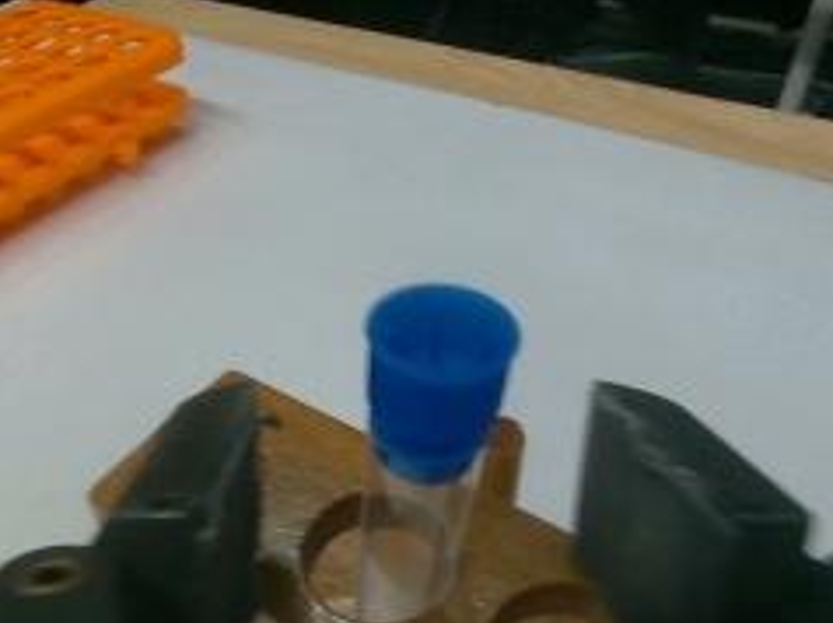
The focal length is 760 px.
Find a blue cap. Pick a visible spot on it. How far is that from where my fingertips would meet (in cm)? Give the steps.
Where the fingertips would meet: at (405, 449), depth ~ 11.2 cm
Blue cap: at (442, 327), depth ~ 8.2 cm
Ahead = object depth - fingertip depth = 8.2 - 11.2 = -3.0 cm
Right of the fingertips ~ 0.2 cm
Down from the fingertips ~ -1.5 cm
Straight-line distance = sqrt(ahead**2 + right**2 + down**2) = sqrt((-3.0)**2 + 0.2**2 + (-1.5)**2) = 3.4 cm
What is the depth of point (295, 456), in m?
0.123
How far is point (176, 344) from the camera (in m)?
0.276
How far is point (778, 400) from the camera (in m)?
0.234
